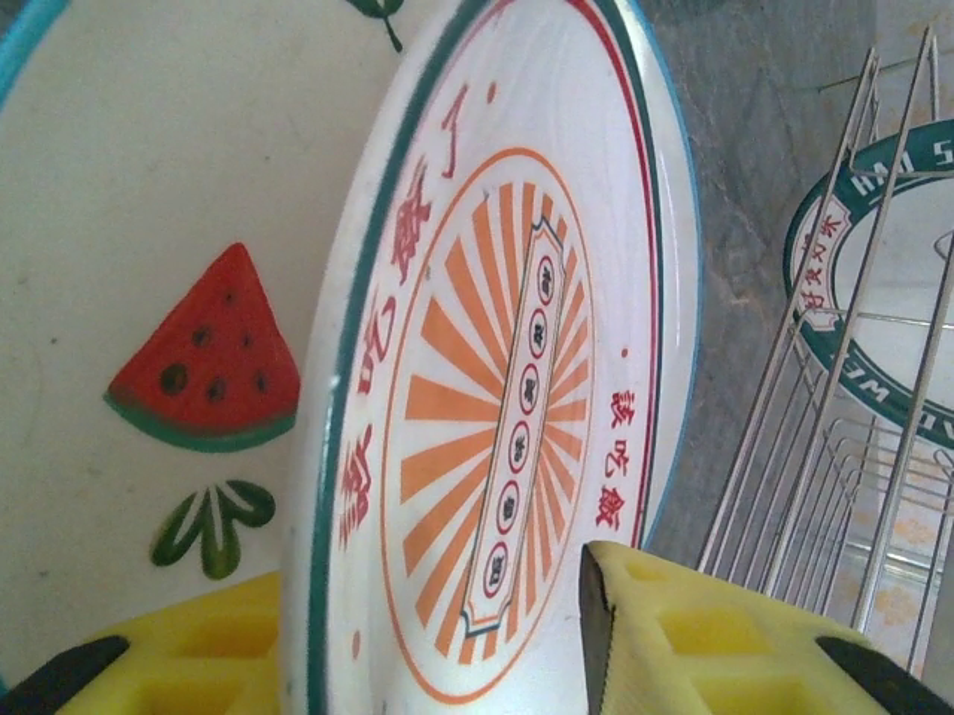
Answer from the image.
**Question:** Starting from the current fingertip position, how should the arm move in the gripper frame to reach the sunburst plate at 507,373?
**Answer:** Right by 6mm, up by 14mm, forward by 43mm

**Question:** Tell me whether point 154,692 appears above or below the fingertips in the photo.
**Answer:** Below

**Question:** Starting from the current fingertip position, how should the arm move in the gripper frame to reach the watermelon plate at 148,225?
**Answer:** Left by 50mm, up by 52mm, forward by 18mm

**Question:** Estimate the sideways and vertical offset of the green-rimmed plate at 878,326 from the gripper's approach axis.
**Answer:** Right by 184mm, down by 31mm

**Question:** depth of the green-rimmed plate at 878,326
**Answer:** About 267mm

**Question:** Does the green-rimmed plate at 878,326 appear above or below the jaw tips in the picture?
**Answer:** Above

